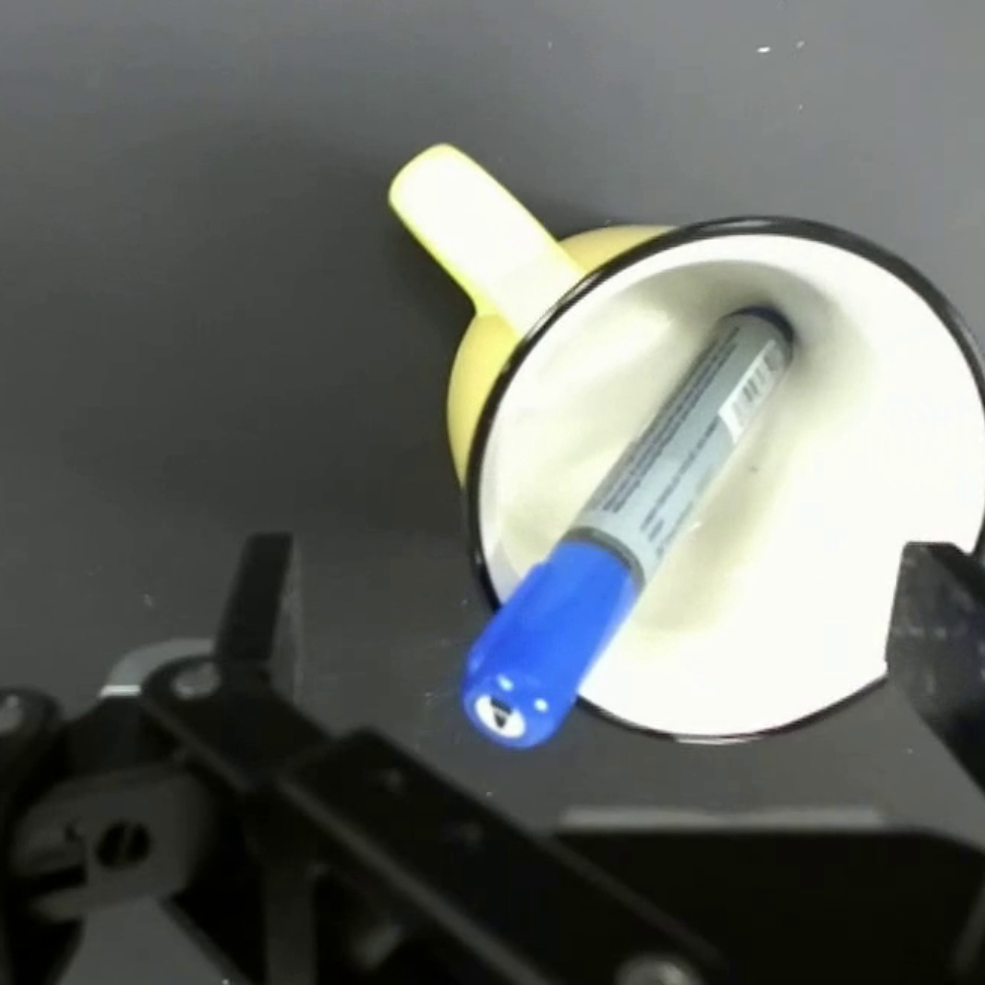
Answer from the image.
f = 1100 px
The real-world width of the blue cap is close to 18 millimeters.
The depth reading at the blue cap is 187 millimeters.
